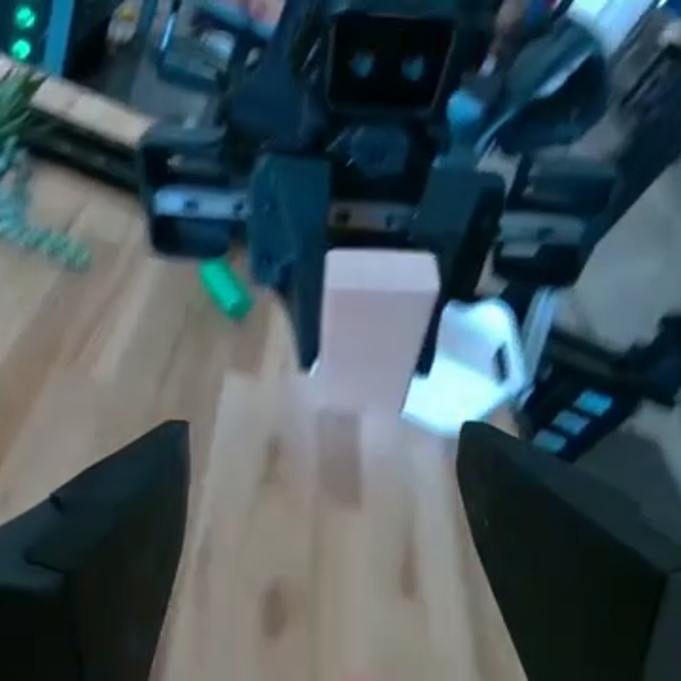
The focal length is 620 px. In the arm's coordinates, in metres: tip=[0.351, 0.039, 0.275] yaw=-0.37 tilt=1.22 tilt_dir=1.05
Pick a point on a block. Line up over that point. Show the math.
Block: at (375, 339)
Where the gripper would land: below the picture
Offset right in the picture ≈ 0.028 m
Offset up in the picture ≈ 0.066 m
Picture right, in the arm's axes = (cos(yaw), sin(yaw)) = (cos(-0.37), sin(-0.37)) = (0.932, -0.362)
Picture up, in the arm's axes = (-sin(yaw), cos(yaw)) = (0.362, 0.932)
Move = offset right * picture right + offset up * picture up = 0.028 * (0.932, -0.362) + 0.066 * (0.362, 0.932) = (0.050, 0.051) m
Target = tip + move = (0.351, 0.039) + (0.050, 0.051) = (0.401, 0.090) m
Distance to move = sqrt(0.050^2 + 0.051^2) = 0.071 m
Lined up before moving (within 0.02 m)? 0.071 >= 0.02, so no
